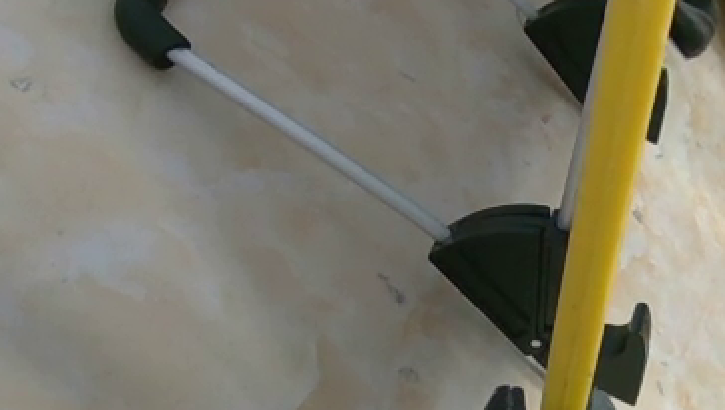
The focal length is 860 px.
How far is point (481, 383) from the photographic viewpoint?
9.32 inches

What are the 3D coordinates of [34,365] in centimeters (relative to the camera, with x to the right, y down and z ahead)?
(-5.9, 3.0, 17.1)

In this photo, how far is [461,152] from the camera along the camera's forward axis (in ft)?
0.964

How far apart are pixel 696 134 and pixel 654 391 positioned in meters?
0.201

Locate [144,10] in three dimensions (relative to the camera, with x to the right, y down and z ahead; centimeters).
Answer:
(-5.1, -4.7, 23.3)

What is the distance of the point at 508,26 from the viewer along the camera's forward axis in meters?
0.366

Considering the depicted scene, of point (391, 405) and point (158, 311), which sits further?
point (391, 405)

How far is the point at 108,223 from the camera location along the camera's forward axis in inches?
7.81

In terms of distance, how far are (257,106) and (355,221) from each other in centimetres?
3.9

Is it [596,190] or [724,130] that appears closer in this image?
[596,190]

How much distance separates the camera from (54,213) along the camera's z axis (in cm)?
19.3

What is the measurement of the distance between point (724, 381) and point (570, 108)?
0.429ft

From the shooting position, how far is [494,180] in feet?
0.975

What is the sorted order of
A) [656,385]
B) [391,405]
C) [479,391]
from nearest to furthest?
[391,405] < [479,391] < [656,385]

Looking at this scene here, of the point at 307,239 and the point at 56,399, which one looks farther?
the point at 307,239

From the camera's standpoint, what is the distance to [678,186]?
0.390 metres

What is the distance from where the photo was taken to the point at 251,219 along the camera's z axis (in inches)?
8.76

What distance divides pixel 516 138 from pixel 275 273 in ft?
0.450

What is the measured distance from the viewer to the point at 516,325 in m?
0.232

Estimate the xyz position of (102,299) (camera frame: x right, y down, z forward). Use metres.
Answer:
(-0.051, 0.020, 0.187)

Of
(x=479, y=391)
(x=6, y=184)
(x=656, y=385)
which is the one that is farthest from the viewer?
(x=656, y=385)

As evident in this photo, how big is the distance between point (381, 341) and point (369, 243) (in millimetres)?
30

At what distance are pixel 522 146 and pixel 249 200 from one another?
13.0 centimetres
